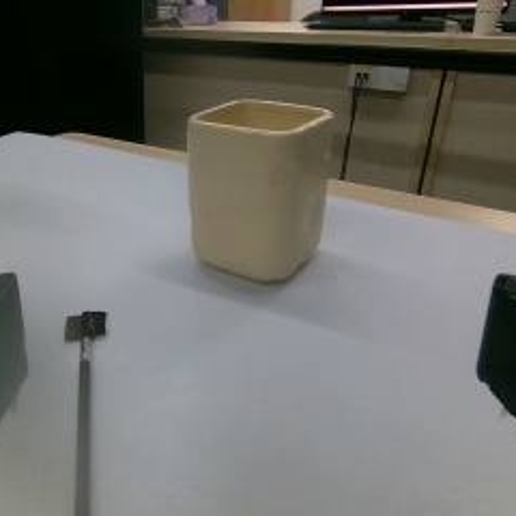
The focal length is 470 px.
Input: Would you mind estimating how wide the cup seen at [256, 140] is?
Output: 95mm
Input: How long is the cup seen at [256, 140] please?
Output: 137mm
